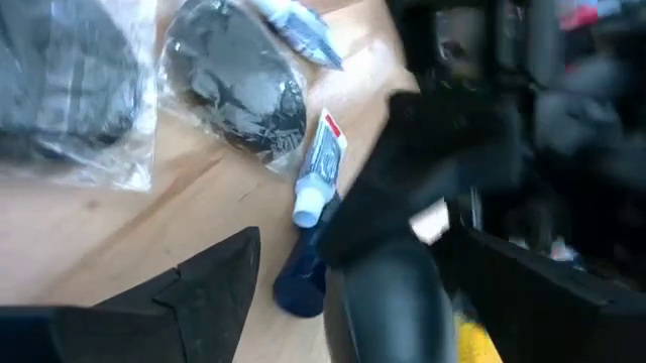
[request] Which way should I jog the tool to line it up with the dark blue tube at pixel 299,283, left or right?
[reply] left
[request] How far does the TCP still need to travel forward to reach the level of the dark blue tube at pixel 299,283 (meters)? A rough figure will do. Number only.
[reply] 0.04
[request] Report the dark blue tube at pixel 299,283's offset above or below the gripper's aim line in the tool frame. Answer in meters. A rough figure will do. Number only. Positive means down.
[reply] 0.05
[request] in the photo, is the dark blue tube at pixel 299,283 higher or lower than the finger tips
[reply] lower
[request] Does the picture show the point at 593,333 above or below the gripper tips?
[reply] below
